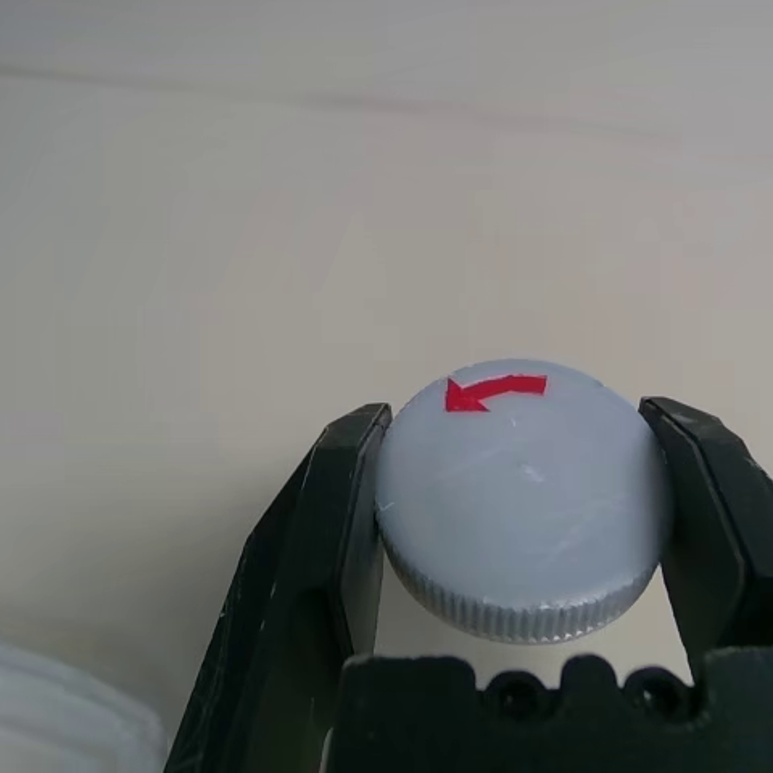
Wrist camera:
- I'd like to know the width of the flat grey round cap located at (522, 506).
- About 0.047 meters
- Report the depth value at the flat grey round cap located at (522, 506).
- About 0.103 meters
